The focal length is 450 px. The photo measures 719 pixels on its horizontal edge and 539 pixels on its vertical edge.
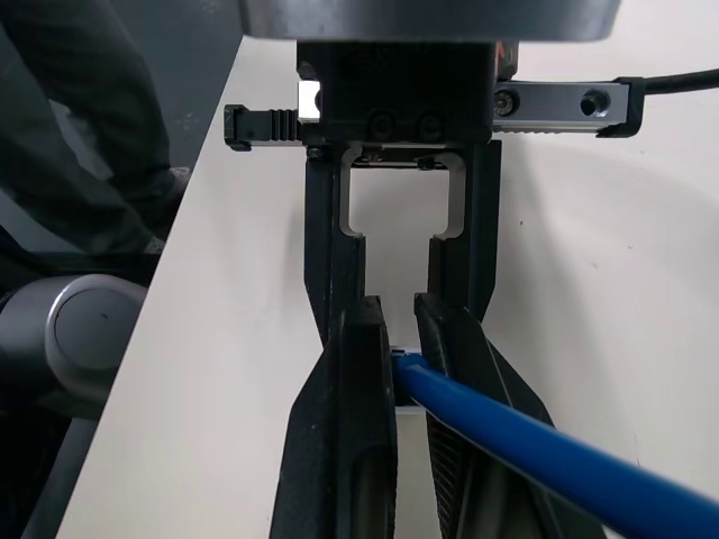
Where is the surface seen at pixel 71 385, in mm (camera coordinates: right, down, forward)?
(-174, 71, 270)

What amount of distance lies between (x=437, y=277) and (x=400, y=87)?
0.048 metres

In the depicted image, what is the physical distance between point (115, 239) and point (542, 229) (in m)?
0.861

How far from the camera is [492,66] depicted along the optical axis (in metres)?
0.090

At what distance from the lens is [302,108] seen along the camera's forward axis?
0.327 ft

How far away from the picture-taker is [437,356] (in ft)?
0.248

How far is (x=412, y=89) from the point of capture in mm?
91

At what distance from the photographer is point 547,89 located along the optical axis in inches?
3.96

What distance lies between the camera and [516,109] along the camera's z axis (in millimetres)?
101

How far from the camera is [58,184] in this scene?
28.23 inches

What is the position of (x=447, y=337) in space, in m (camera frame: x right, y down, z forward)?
(0.016, 0.012, 0.077)

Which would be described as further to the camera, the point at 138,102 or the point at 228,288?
the point at 138,102

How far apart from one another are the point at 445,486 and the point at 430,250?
0.065 meters

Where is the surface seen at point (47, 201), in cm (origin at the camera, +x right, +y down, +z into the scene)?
(-50.7, -11.5, 72.7)

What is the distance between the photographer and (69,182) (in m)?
0.729

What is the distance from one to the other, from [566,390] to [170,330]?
138 millimetres

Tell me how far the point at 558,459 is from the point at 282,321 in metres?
0.119

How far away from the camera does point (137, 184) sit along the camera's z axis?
2.873ft

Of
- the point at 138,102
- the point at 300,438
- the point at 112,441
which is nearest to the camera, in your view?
the point at 300,438

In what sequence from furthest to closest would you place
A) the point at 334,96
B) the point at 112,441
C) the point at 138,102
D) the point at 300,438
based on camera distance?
1. the point at 138,102
2. the point at 112,441
3. the point at 334,96
4. the point at 300,438

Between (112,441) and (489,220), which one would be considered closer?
(489,220)

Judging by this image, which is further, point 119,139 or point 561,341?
point 119,139

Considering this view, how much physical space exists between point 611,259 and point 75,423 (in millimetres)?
316
